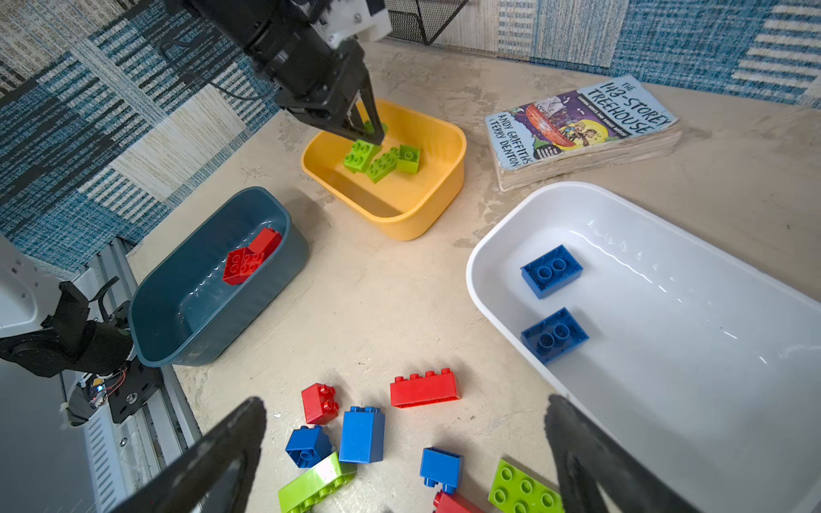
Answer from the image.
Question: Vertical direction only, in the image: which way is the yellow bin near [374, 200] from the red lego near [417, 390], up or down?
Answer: up

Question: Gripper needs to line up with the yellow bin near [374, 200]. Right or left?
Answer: left

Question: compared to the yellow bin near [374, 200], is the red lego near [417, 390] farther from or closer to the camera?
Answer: closer

